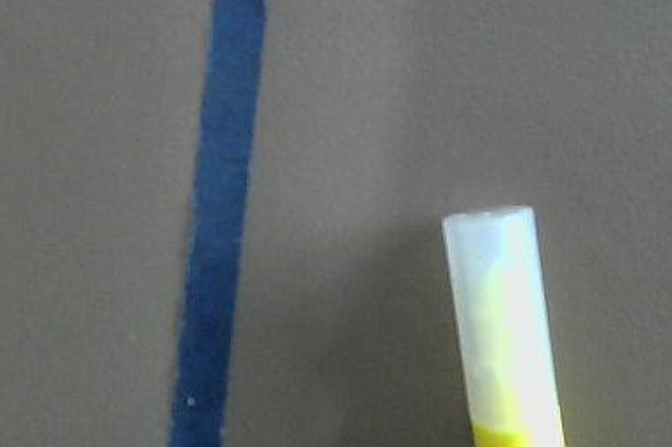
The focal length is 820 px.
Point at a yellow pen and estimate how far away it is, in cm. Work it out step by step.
Position in the image: (492, 245)
Endpoints: (470, 413), (558, 401)
Size in pixels = √((558 - 470)² + (413 - 401)²) = 89 px
Actual size ≈ 1.5 cm
Depth = focal length · actual size / size in pixels = 820 · 1.5 / 89 = 13.8 cm
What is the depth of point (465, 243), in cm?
13.9
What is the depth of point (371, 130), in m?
0.15
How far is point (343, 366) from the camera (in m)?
0.15
